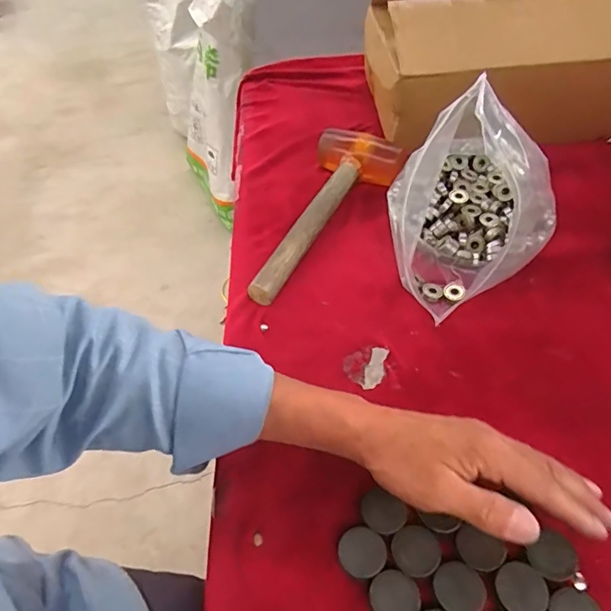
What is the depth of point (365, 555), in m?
0.337
